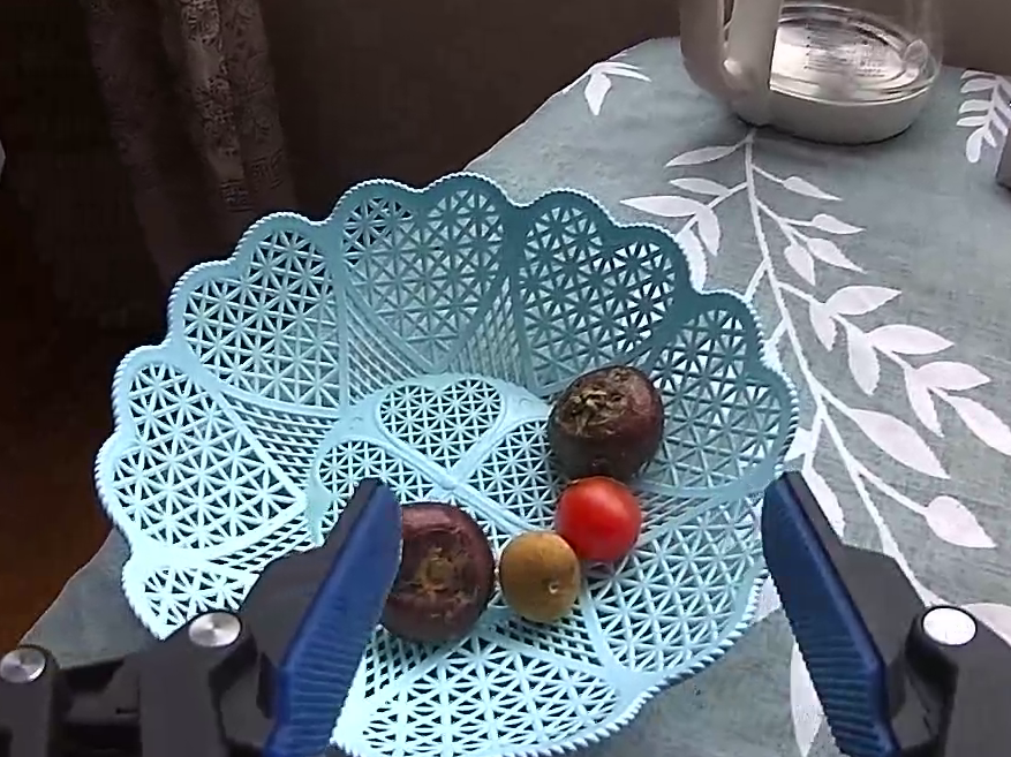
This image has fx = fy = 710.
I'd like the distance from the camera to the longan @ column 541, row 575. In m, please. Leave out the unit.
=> 0.195
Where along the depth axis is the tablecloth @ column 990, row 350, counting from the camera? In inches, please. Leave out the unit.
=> 10.9
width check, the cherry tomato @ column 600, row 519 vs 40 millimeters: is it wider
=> nope
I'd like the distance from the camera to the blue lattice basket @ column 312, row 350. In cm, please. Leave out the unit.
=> 25.6
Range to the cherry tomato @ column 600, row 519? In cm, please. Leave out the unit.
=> 21.0
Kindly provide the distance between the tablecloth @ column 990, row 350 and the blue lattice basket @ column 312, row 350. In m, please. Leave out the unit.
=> 0.284
